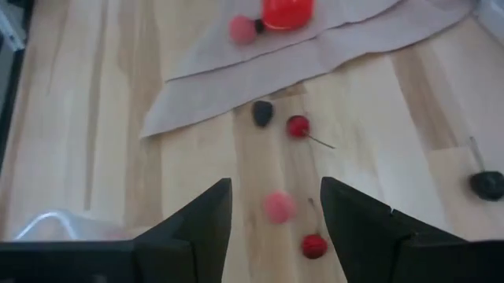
Prompt: What forward advance puts the fingertips level with the red cherry at (298, 122)? No need to be exact. Reply in plain English.
Response: Counting only the direction the gripper points, the red cherry at (298, 122) is ahead of the jaw tips by 6 in.

Prompt: Is the red cherry at (298, 122) right of the gripper or left of it? Reply in plain English.
Response: From the hand's current position, the red cherry at (298, 122) is to the right.

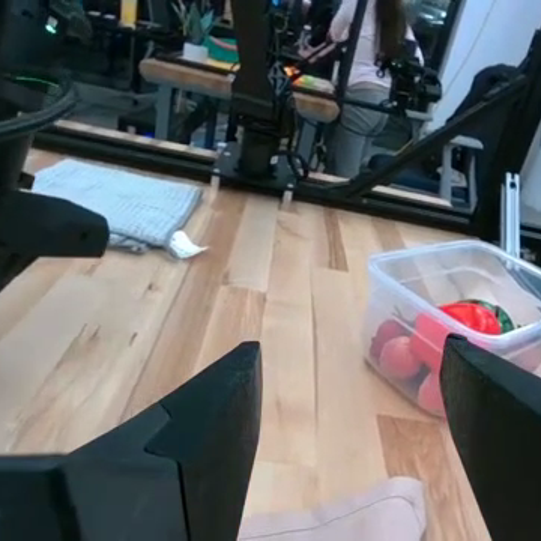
Prompt: What forward advance puts the fingertips level with the beige cloth at (380, 516)? No need to be exact. Reply in plain English.
Response: Counting only the direction the gripper points, the beige cloth at (380, 516) is ahead of the jaw tips by 4 in.

Prompt: Is the beige cloth at (380, 516) right of the gripper or left of it? Reply in plain English.
Response: From the hand's current position, the beige cloth at (380, 516) is to the right.

